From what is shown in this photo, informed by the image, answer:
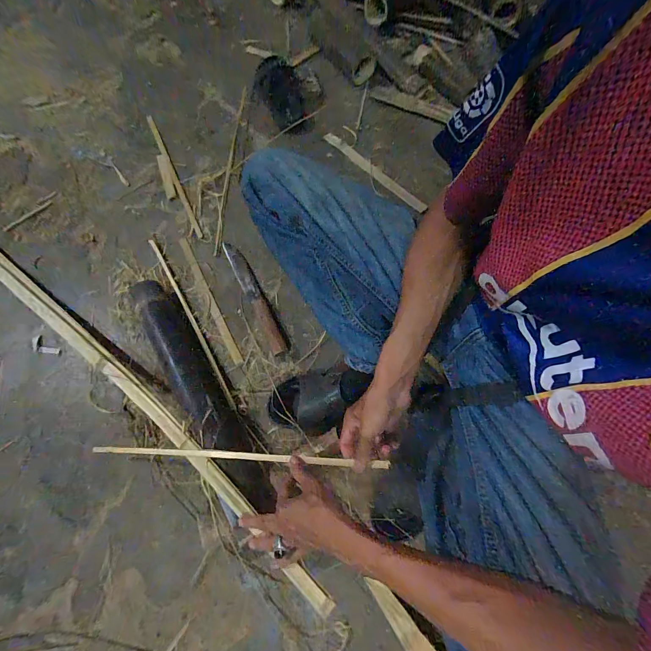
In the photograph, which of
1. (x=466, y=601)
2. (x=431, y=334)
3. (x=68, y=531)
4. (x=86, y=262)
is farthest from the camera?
(x=86, y=262)

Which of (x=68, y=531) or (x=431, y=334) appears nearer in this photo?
(x=431, y=334)

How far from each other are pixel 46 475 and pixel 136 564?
9.63 inches

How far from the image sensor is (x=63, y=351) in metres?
0.672

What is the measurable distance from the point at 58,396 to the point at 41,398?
35mm

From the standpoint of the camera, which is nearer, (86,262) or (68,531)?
(68,531)

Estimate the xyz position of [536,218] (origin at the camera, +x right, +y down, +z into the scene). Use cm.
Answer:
(16.3, -8.3, 24.9)

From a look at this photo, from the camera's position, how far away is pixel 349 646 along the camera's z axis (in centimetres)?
53.7

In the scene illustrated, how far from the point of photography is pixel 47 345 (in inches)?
26.50

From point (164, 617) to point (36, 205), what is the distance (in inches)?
37.48

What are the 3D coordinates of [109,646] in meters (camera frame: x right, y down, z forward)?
(-0.354, 0.527, 0.528)

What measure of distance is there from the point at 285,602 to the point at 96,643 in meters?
0.313

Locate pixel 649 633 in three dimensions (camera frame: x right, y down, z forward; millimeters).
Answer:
(207, 197, 205)

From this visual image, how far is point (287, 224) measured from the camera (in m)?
0.495

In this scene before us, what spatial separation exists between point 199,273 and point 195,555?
560mm

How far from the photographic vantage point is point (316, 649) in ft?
1.706

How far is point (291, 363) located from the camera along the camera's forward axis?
0.680 metres

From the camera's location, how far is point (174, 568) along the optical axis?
56.2 cm

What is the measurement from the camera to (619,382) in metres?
0.244

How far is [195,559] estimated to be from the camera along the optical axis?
0.566 meters

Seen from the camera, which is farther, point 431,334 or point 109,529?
point 109,529

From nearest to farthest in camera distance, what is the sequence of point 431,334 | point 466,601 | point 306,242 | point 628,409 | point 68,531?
point 628,409, point 466,601, point 431,334, point 306,242, point 68,531

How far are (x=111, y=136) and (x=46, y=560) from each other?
1.021 metres
